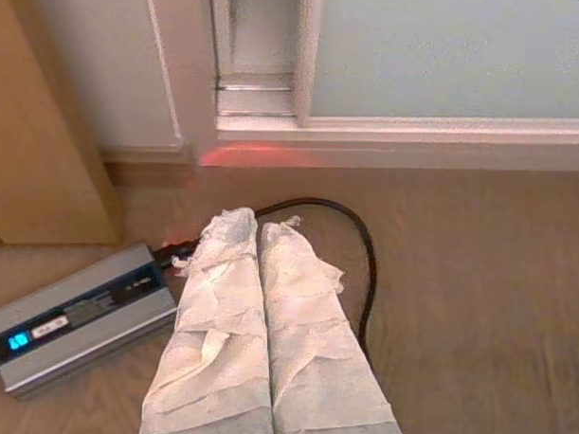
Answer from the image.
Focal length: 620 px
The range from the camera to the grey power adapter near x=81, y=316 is 0.684 meters.
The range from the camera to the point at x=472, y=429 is 0.706 meters.
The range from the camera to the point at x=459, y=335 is 0.758 meters.
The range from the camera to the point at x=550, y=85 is 0.762 meters.
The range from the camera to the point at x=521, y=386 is 0.734 meters.
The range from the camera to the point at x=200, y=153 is 0.825 meters.
